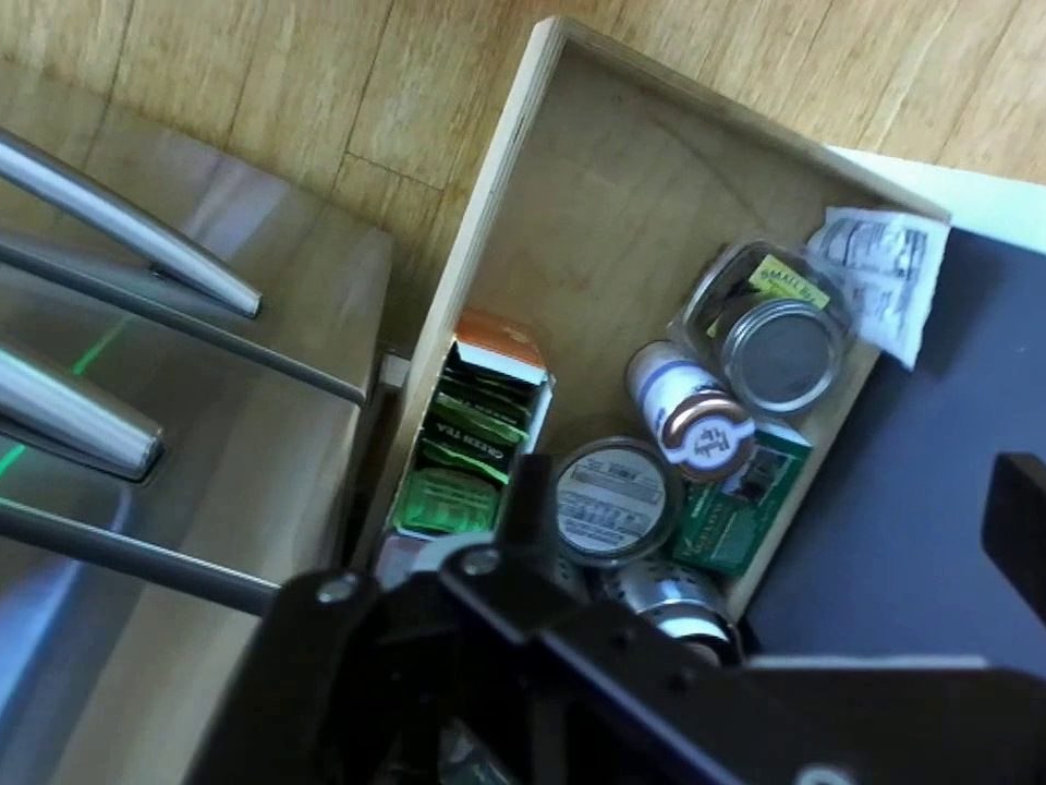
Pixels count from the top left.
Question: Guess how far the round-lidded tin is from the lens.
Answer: 66 cm

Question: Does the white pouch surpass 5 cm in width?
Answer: Yep

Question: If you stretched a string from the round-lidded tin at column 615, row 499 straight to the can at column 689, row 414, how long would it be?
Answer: 13 cm

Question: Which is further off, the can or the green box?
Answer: The green box

